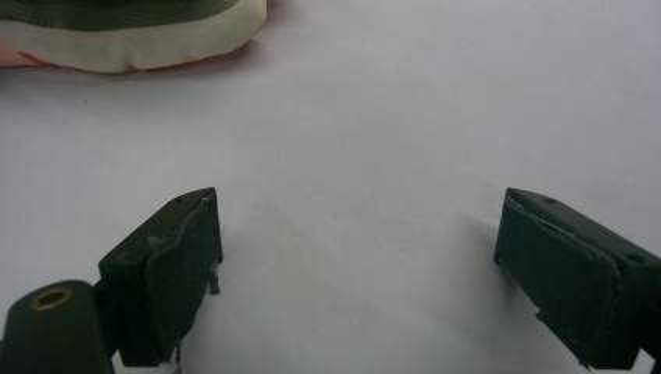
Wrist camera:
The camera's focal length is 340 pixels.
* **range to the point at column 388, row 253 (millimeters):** 119
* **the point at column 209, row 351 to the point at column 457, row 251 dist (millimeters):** 85
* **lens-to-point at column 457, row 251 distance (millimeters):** 119
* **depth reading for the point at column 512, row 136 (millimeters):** 142
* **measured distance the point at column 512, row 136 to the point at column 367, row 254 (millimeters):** 81
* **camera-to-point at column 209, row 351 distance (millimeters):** 89
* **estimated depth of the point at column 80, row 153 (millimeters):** 123
